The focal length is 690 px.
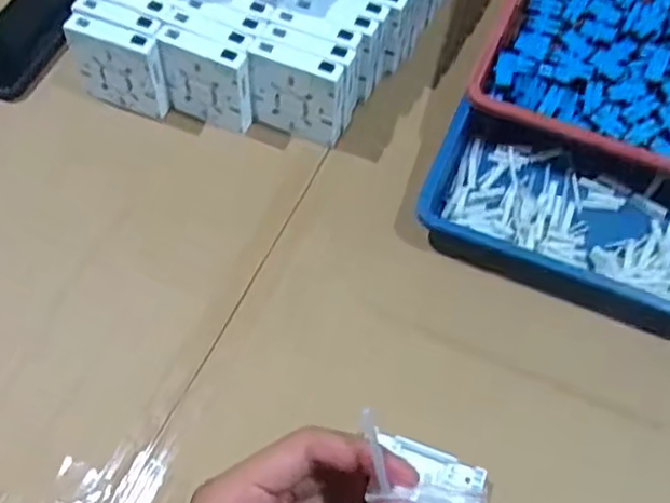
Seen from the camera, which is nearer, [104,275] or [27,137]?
[104,275]

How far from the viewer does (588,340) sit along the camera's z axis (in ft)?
1.94

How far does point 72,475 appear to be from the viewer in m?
0.48

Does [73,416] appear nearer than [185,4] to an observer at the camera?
Yes

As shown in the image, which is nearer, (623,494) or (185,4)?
(623,494)

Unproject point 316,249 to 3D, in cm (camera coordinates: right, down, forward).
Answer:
(-1.6, -0.1, 60.1)

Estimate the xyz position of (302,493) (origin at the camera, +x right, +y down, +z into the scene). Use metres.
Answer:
(-0.015, 0.112, 0.319)

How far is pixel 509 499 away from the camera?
59.8 cm

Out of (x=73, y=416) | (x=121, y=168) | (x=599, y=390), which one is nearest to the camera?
(x=73, y=416)

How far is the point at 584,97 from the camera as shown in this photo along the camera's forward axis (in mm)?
598

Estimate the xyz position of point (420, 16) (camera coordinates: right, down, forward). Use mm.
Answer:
(85, -236, 704)

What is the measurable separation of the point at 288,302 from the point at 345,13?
26.3 cm

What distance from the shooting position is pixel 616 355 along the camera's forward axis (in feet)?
1.91

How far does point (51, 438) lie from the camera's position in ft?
1.64

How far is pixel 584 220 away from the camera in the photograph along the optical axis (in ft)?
1.95

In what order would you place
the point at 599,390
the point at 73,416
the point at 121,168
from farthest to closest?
1. the point at 121,168
2. the point at 599,390
3. the point at 73,416

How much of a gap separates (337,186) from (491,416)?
0.800 ft

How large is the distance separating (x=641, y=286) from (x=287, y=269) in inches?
11.17

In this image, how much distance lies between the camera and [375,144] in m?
0.65

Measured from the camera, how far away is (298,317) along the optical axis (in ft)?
1.96

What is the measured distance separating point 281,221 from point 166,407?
0.19 meters

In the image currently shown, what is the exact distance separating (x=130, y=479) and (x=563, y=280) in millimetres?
380

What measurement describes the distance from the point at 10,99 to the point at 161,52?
19.0 cm
